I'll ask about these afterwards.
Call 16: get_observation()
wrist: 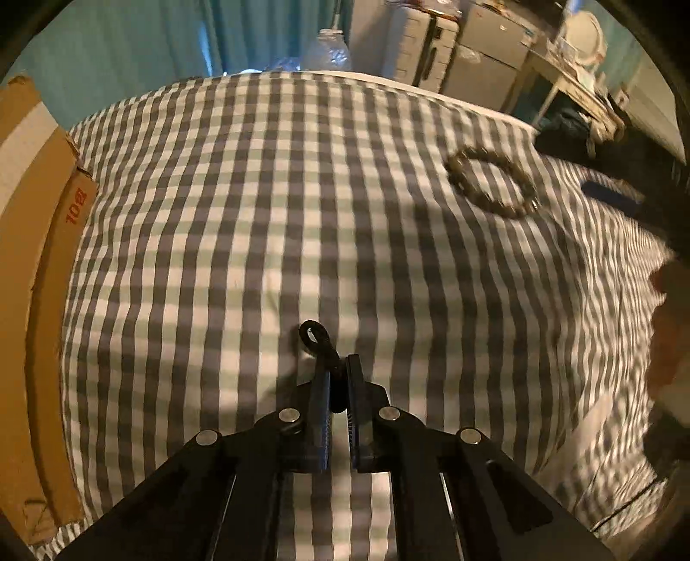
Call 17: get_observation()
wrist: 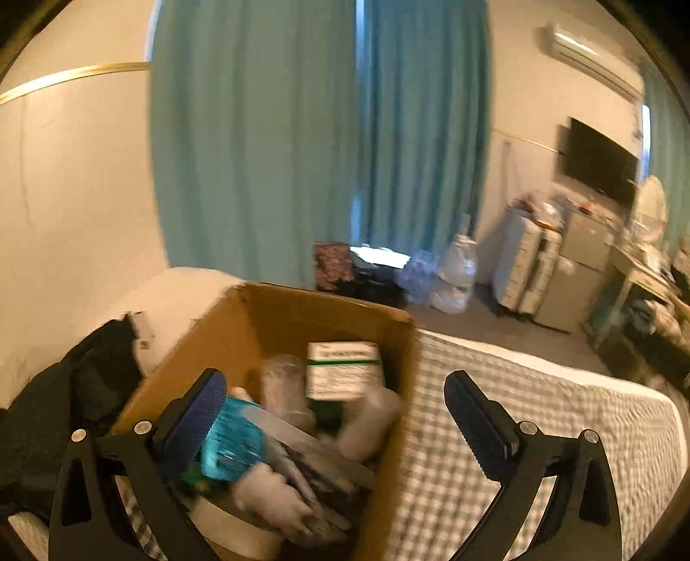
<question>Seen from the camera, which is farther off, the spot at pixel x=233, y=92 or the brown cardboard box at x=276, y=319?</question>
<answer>The spot at pixel x=233, y=92</answer>
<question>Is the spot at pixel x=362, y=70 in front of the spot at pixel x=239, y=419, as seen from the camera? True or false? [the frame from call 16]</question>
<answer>False</answer>
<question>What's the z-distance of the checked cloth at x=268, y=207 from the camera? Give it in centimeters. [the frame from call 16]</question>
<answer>14.2 cm</answer>
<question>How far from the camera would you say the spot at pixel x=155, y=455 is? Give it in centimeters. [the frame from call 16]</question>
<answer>9.5 cm</answer>
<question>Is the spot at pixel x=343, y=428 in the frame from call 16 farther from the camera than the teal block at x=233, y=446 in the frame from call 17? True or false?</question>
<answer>False</answer>
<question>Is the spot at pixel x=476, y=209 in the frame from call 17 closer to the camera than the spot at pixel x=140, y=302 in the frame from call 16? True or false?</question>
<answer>False</answer>
